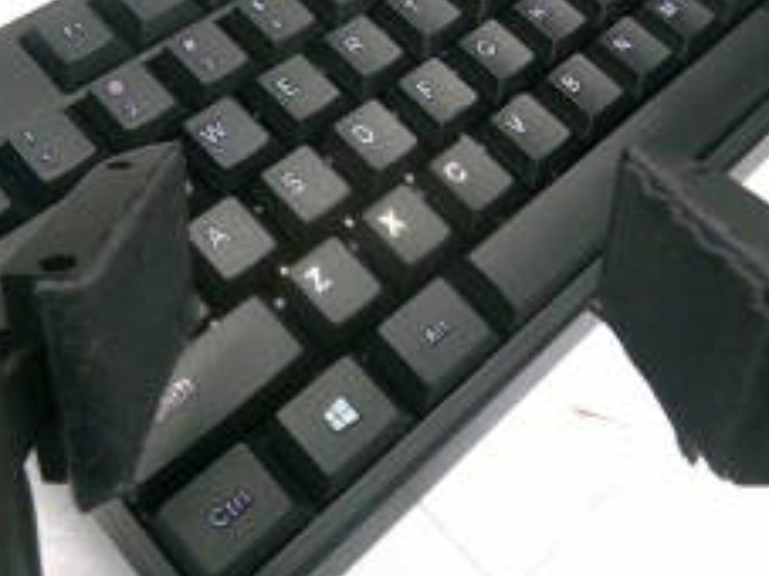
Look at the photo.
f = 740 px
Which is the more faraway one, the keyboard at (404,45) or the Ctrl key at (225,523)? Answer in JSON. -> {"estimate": "keyboard"}
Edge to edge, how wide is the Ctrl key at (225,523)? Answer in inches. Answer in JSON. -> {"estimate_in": 0.8}
